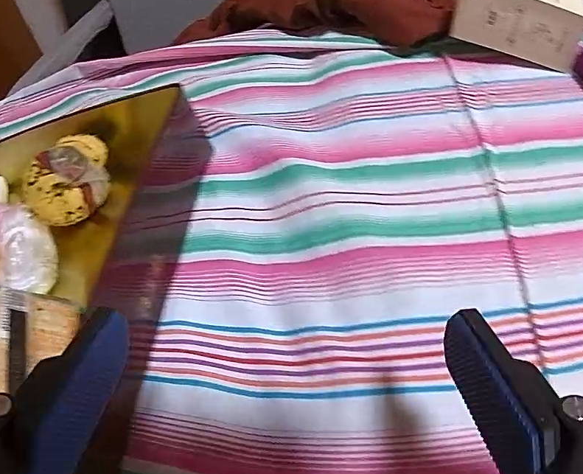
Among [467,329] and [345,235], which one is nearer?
[467,329]

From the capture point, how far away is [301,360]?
18.9 centimetres

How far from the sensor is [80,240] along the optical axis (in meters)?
0.286

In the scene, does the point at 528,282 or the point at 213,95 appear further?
the point at 213,95

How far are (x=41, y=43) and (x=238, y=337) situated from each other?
154.7cm

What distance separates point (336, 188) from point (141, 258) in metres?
0.109

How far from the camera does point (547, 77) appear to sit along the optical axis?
0.892 feet

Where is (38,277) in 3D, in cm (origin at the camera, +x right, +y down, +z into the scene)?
(-15.0, 2.8, 24.1)

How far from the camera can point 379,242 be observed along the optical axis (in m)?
0.215

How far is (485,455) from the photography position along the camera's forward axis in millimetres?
139

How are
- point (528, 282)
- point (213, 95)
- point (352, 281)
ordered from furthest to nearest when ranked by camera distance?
point (213, 95) → point (352, 281) → point (528, 282)

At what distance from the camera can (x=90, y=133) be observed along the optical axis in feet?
1.050

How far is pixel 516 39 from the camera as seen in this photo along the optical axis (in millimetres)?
272

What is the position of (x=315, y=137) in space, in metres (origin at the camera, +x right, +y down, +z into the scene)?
(0.015, -0.064, 0.288)

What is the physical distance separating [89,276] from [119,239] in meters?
0.091

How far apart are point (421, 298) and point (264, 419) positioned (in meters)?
0.083

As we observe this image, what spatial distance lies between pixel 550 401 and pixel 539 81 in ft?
0.890

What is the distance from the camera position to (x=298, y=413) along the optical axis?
173 millimetres

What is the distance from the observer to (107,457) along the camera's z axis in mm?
164

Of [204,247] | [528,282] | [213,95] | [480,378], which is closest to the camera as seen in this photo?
[480,378]

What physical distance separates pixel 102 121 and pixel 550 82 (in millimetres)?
329

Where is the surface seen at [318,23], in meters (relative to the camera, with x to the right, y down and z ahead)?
(0.026, -0.198, 0.391)

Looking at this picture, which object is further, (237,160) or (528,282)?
(237,160)
